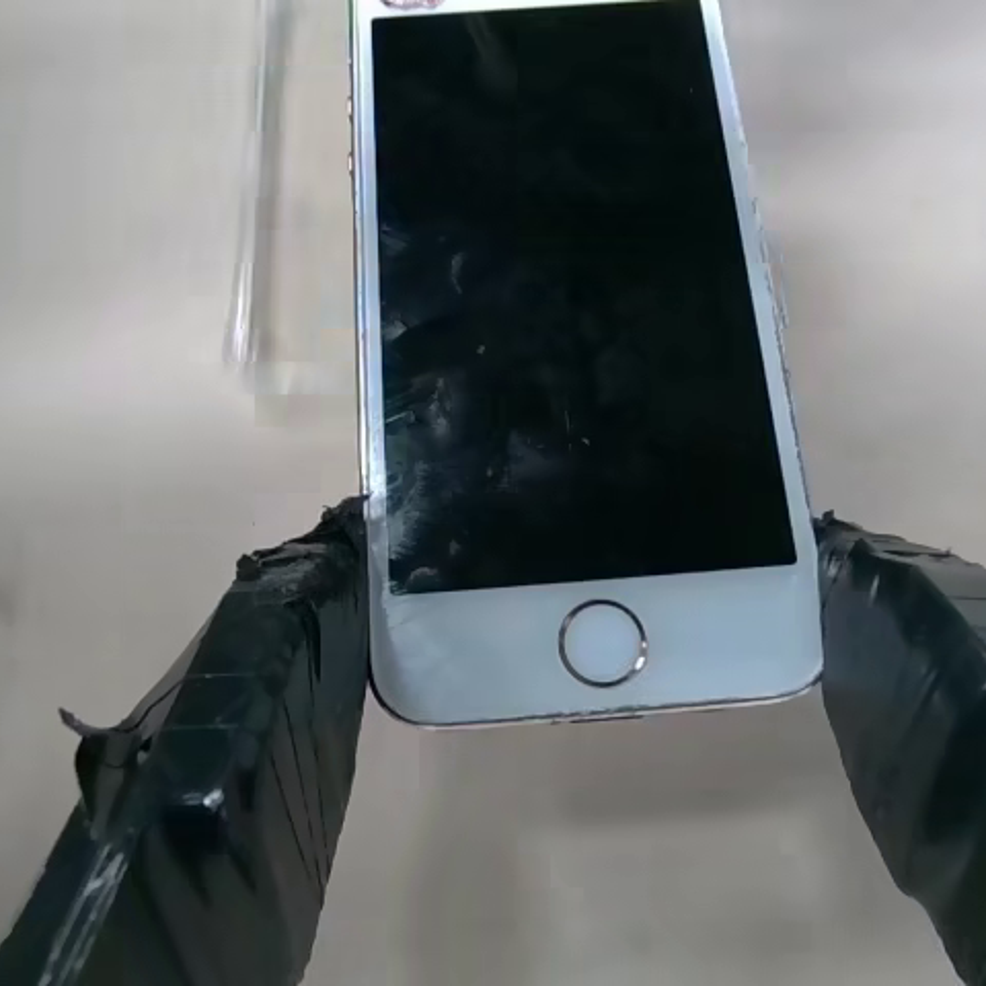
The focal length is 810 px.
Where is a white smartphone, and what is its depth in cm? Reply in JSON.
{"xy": [592, 545], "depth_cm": 9.6}
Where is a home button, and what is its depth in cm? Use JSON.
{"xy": [602, 635], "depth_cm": 9.3}
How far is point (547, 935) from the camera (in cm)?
11.7
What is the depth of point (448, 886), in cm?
11.8
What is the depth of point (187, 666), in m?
0.066
